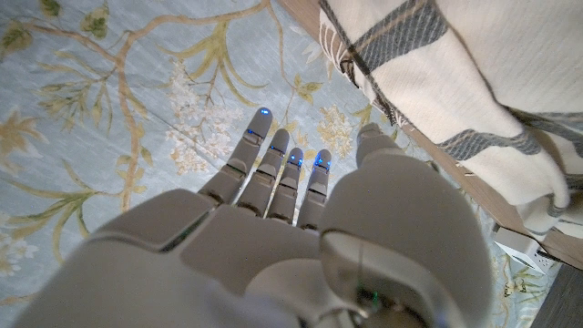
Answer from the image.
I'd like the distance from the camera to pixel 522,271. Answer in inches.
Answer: Maybe 25.6 in.
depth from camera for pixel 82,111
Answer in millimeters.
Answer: 276 mm.
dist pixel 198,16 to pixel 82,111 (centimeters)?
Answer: Approximately 20.1 cm.
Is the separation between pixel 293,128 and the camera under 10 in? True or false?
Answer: false
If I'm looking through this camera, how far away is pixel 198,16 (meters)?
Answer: Pixel 198,16 sits about 0.298 m away.
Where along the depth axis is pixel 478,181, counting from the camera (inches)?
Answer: Around 17.1 in.
